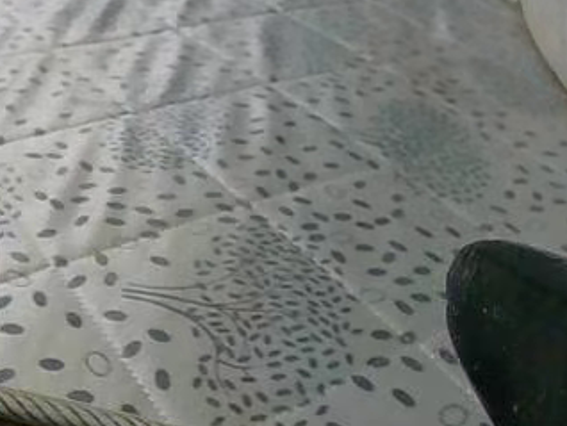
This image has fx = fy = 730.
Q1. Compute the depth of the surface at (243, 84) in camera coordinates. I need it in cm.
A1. 45.1 centimetres

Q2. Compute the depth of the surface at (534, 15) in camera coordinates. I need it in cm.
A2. 58.5 centimetres

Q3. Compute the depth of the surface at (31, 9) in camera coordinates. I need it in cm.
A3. 50.4 centimetres

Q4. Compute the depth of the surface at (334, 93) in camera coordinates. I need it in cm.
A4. 46.1 centimetres

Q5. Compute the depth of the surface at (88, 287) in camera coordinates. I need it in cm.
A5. 28.0 centimetres

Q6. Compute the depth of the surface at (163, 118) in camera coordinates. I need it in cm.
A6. 40.1 centimetres

